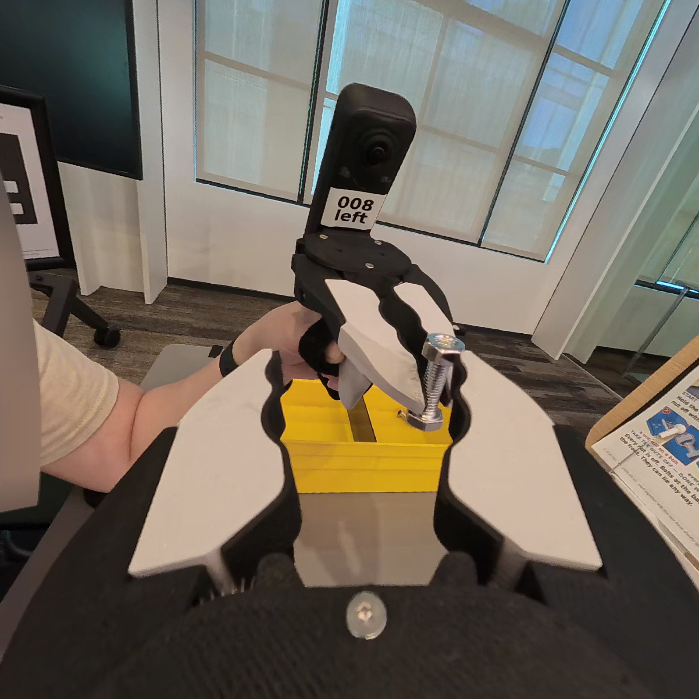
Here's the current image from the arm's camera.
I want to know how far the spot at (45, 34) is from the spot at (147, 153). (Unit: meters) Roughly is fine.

Best guess: 1.28 meters.

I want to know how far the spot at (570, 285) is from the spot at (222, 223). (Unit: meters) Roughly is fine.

Best guess: 3.00 meters.

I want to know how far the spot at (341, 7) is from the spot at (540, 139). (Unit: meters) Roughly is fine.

Best guess: 1.68 meters.

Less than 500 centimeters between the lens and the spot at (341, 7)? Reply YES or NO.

YES.

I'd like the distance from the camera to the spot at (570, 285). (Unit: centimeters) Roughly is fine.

Roughly 316 centimeters.

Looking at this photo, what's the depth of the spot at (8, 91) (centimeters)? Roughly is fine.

The camera is 65 centimeters from the spot at (8, 91).

